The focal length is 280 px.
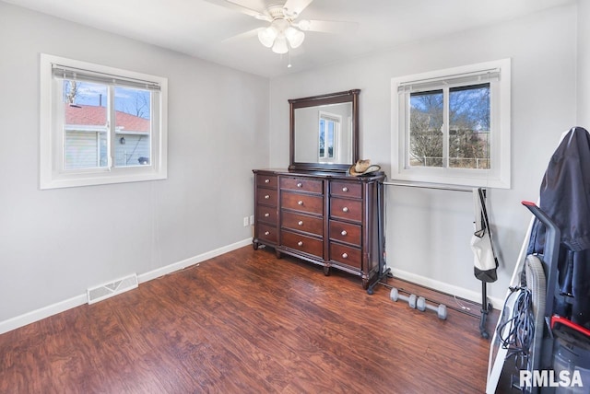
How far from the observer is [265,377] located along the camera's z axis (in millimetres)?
1708

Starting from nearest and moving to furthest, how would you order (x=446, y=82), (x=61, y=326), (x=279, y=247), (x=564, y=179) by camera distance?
(x=564, y=179) → (x=61, y=326) → (x=446, y=82) → (x=279, y=247)

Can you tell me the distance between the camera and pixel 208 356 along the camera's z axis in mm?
1892

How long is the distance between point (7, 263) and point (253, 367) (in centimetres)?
205

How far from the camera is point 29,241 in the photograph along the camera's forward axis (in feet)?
7.38

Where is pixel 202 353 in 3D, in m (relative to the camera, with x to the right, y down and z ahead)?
(-0.64, 1.07, 1.93)

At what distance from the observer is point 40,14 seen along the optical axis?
7.23 feet

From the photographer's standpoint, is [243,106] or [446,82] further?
[243,106]

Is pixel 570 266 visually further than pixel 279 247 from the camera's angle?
No

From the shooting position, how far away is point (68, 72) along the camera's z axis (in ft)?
7.70

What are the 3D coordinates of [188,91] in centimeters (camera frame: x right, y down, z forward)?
(-122, -121, 322)

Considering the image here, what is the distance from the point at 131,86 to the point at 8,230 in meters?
1.59

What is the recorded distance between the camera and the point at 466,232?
8.50 ft

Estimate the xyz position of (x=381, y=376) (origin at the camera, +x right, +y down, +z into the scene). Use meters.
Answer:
(0.53, 1.10, 1.71)

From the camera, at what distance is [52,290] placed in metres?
2.37

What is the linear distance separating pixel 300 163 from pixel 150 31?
7.01ft

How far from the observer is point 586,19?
1.80 m

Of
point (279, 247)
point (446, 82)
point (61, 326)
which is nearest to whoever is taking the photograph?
point (61, 326)

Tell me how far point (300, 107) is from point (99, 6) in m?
2.26

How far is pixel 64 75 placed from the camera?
2326mm

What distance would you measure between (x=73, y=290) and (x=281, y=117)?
3099 mm

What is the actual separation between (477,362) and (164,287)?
273 cm

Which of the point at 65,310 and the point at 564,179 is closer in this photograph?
the point at 564,179
